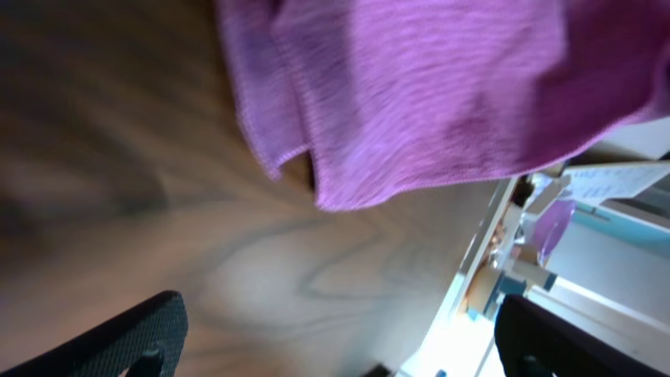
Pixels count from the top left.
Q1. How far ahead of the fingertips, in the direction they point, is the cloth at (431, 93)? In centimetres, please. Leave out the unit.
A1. 14

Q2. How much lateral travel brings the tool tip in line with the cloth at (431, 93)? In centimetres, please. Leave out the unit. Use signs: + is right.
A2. 6

